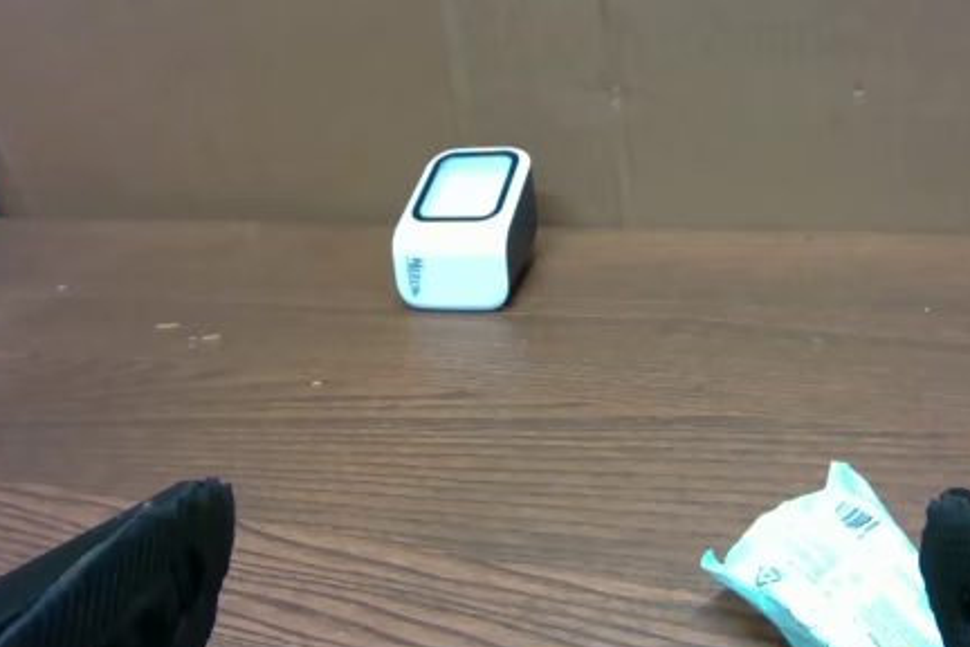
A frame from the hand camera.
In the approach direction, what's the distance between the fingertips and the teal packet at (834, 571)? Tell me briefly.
122mm.
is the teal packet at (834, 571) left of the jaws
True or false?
false
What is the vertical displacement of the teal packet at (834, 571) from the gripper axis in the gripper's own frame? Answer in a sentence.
Moving 145mm down aligns it.
